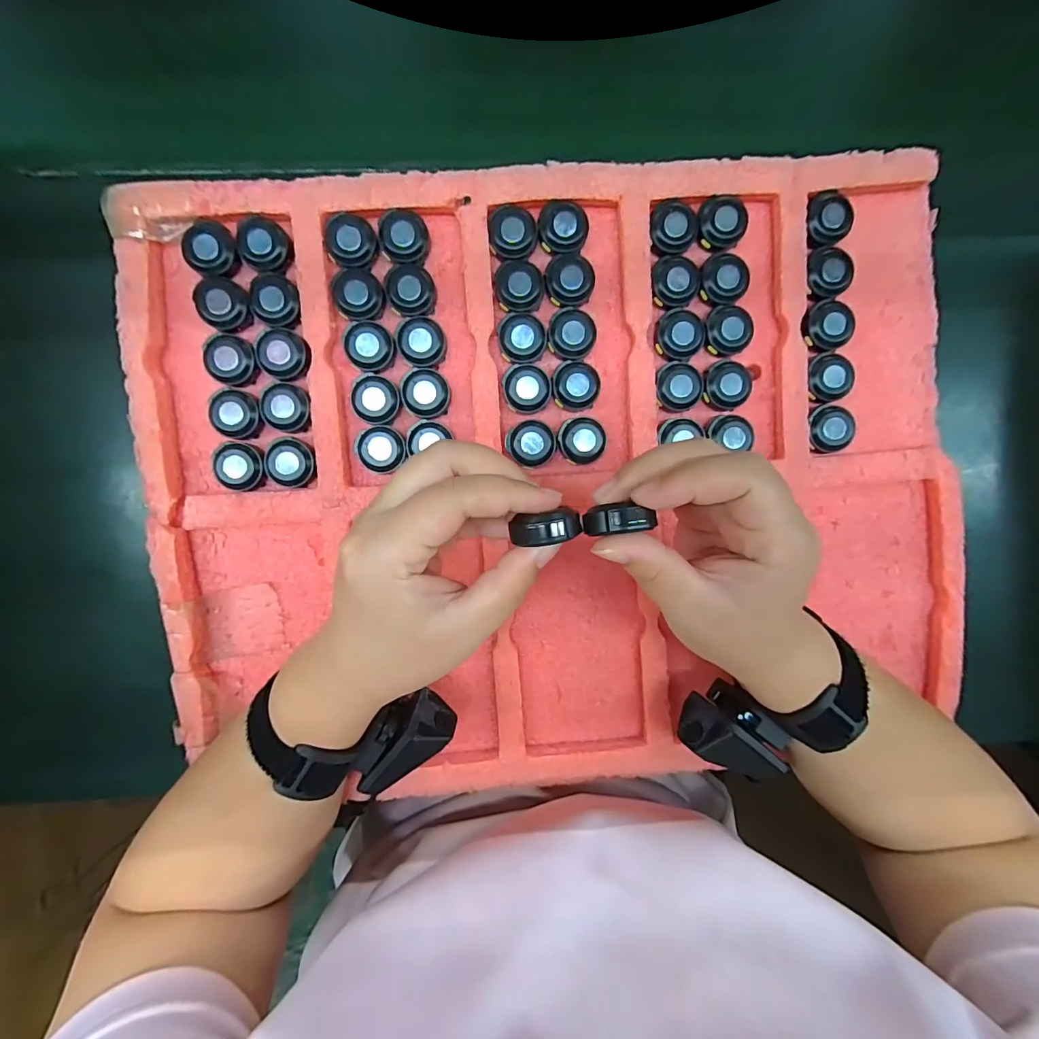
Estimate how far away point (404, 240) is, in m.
0.270
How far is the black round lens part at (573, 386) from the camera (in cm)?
28.7
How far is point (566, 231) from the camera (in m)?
0.272
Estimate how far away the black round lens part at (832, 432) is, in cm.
29.5
